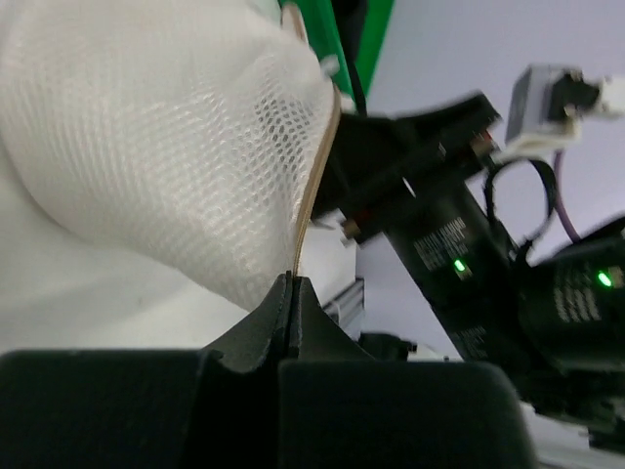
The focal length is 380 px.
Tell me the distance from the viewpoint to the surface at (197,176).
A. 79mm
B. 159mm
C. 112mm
B. 159mm
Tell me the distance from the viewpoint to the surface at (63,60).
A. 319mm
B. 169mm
B. 169mm
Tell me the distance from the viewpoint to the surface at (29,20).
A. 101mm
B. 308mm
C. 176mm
C. 176mm
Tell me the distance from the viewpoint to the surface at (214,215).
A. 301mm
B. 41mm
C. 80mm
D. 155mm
D. 155mm
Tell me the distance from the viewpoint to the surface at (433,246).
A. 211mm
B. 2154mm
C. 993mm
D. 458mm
A. 211mm
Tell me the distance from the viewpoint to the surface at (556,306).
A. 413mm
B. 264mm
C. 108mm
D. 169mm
D. 169mm
